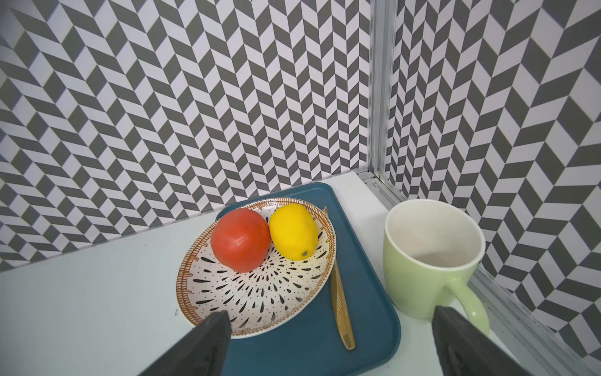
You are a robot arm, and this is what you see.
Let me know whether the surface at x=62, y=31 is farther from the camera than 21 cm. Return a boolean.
True

